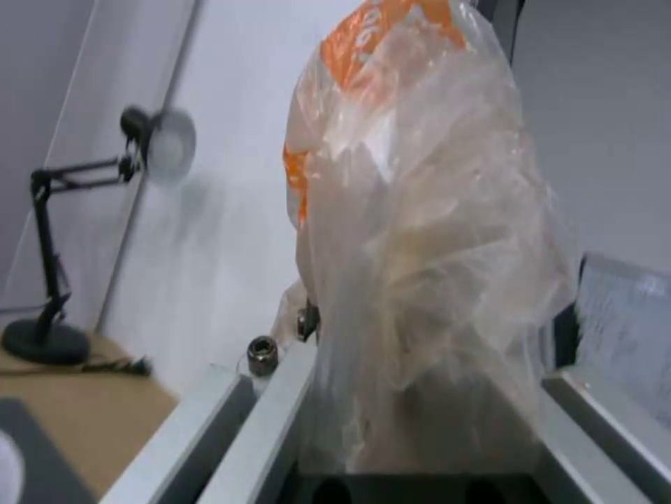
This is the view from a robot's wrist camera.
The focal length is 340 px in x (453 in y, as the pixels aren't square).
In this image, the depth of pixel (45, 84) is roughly 37.2 inches.
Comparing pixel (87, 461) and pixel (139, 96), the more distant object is pixel (139, 96).
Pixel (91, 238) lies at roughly 36.3 inches from the camera.
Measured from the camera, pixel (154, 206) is 35.4 inches away.
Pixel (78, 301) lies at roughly 36.2 inches from the camera.
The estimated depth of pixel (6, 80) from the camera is 34.4 inches.
